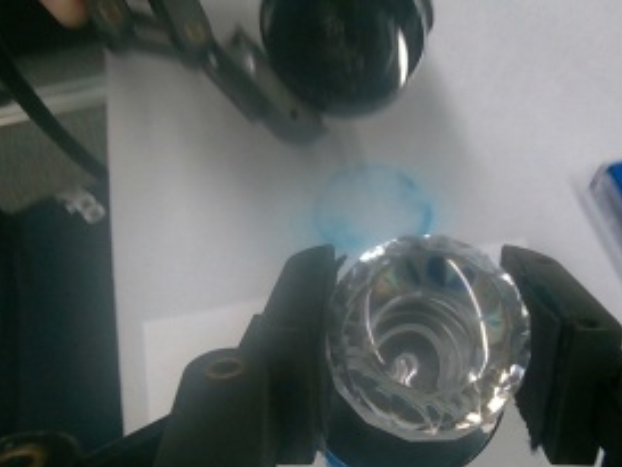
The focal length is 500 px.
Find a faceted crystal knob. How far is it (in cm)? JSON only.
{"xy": [429, 315], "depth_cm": 8.7}
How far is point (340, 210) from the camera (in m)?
0.207
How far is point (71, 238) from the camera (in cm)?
26.0
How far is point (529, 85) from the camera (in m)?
0.238
